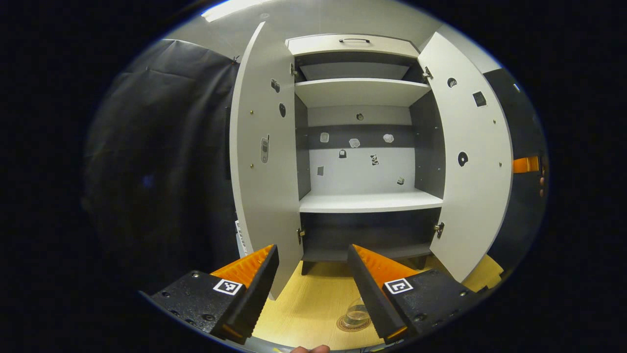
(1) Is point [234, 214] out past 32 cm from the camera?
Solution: yep
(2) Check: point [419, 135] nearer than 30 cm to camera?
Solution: nope
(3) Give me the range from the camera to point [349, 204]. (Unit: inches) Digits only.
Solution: 18.1
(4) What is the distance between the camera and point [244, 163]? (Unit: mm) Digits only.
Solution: 202
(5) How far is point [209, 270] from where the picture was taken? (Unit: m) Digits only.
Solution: 0.587
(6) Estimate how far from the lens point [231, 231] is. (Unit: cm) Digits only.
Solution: 75.1
